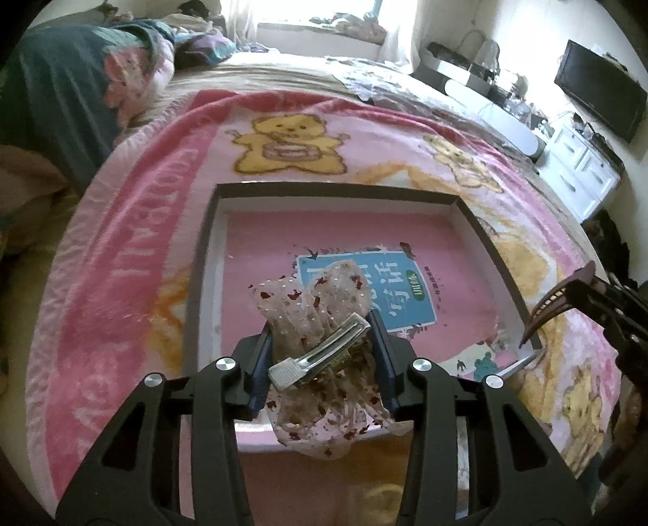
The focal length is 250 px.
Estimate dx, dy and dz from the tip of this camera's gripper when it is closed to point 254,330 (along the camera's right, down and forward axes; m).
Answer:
(-0.053, 0.021, 0.051)

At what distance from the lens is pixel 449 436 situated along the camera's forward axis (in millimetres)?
44

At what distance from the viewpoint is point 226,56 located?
0.836 meters

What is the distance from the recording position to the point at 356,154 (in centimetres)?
37.7

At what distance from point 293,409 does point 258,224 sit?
0.192 meters

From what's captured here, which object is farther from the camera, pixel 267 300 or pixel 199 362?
pixel 199 362

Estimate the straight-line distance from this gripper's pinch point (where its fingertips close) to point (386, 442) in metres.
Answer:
0.111

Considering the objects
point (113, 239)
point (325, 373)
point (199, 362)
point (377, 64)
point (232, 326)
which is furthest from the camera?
point (377, 64)

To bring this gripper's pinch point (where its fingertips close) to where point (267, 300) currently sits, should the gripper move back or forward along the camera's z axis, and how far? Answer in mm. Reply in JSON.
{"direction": "back", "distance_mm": 19}

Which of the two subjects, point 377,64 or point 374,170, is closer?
point 374,170

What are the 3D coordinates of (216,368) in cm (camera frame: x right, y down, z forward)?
(-3.6, 3.7, 7.2)

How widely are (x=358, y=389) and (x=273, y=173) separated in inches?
11.03

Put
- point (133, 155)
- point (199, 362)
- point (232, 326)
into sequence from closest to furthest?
point (199, 362)
point (232, 326)
point (133, 155)

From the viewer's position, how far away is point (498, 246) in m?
0.313

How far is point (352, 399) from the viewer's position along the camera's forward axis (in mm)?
95

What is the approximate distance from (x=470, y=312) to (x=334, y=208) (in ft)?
0.611

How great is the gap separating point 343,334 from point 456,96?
2439mm

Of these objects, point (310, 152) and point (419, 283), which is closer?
point (419, 283)

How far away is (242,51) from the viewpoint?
146.2cm

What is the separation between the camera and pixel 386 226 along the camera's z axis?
0.917 feet

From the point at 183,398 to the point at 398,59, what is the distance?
294.5 cm

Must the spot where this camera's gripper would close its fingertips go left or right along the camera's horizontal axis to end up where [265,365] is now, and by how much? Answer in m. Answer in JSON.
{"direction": "left", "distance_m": 0.021}

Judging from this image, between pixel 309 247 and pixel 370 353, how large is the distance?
15.2 centimetres

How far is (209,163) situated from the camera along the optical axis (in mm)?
300

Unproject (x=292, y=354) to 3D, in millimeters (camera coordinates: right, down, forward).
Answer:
(-13, 41, 99)

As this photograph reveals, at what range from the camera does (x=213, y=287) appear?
7.56 inches

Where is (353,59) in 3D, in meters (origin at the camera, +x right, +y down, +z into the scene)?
(0.189, -1.264, 1.207)
